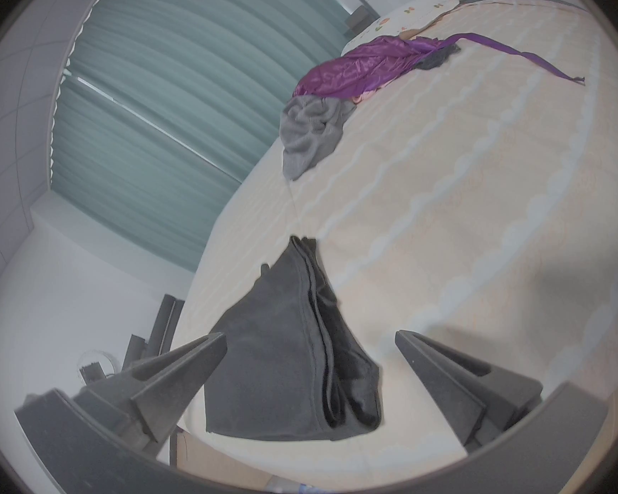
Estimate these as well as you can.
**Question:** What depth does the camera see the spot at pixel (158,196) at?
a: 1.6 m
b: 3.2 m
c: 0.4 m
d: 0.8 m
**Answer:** a

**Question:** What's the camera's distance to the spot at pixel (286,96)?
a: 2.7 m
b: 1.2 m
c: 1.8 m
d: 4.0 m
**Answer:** b

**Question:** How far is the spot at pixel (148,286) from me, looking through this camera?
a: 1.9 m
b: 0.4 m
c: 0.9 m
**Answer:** a

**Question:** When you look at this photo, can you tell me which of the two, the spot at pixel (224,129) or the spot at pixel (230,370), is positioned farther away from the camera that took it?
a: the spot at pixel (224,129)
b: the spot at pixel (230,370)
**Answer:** a

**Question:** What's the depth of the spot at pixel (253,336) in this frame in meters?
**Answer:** 0.2 m

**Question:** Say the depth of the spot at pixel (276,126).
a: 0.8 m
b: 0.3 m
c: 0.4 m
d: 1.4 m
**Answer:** d

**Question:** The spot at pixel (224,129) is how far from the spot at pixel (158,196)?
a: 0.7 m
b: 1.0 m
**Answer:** b

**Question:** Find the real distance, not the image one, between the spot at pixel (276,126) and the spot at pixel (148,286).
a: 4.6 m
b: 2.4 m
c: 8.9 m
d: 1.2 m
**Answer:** b

